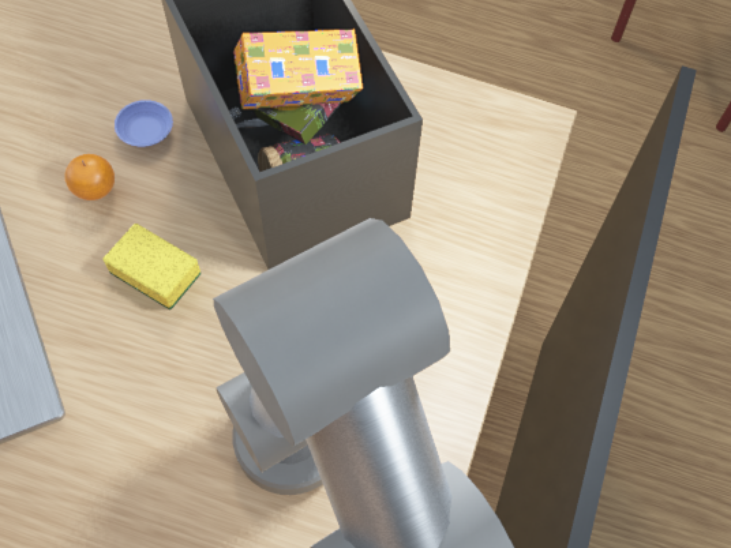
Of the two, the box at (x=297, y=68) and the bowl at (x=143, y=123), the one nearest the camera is the box.
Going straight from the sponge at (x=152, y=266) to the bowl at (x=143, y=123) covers twenty-four centimetres.
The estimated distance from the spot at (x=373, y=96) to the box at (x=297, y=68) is fourteen centimetres.
